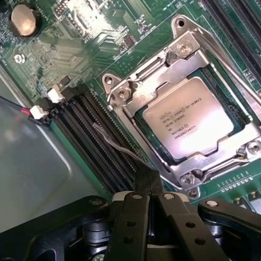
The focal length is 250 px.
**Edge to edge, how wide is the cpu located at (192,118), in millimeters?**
43 mm or so.

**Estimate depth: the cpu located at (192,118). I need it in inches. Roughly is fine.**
The camera is 6 in from the cpu located at (192,118).

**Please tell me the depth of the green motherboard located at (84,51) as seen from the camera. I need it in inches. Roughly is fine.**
Estimated at 7 in.

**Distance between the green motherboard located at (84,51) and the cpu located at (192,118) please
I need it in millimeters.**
Roughly 82 mm.

